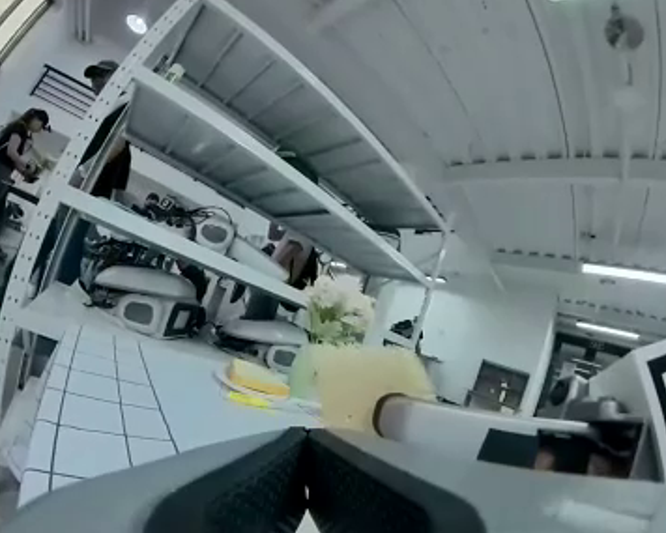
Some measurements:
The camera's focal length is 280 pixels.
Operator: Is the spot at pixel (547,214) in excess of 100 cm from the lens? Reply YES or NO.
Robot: YES
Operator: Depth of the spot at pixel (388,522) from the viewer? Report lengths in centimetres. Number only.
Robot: 5.8
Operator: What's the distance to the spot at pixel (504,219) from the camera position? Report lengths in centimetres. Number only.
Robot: 346.1
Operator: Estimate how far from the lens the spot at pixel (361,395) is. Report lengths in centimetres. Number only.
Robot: 14.1
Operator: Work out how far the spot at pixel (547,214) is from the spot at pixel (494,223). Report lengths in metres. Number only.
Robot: 0.772
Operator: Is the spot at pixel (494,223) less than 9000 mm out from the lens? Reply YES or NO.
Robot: YES
